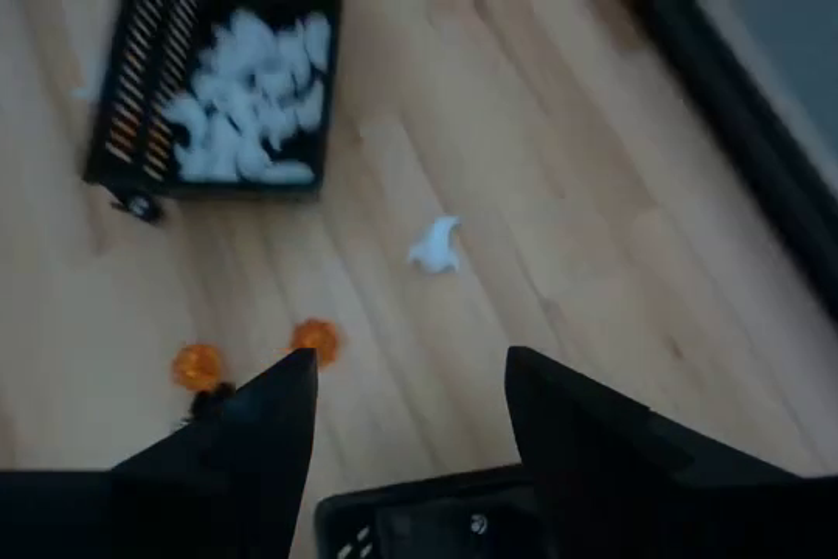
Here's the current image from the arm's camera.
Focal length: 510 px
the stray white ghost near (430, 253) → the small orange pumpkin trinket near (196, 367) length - 13 cm.
